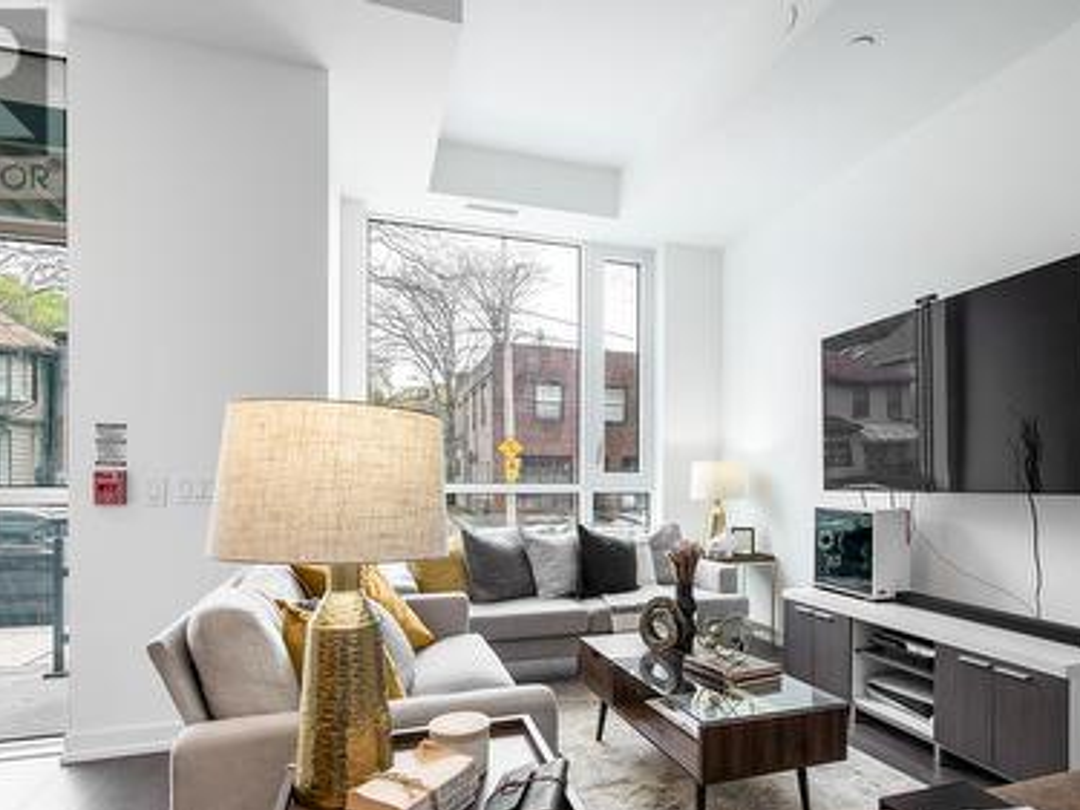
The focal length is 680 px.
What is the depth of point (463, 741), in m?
1.37
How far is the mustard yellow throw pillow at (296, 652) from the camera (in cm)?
182.8
